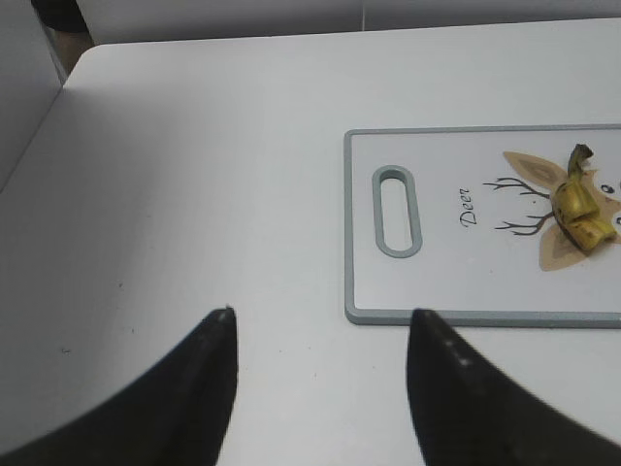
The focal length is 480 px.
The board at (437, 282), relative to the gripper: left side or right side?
Right.

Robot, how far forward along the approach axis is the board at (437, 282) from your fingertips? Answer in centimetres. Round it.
Approx. 25 centimetres.

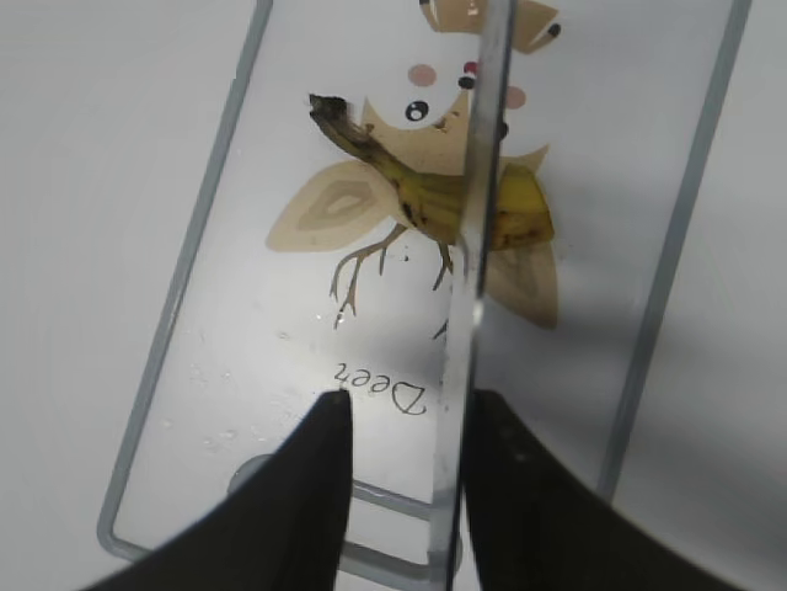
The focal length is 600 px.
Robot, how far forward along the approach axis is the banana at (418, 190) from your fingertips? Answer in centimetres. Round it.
Approx. 15 centimetres.

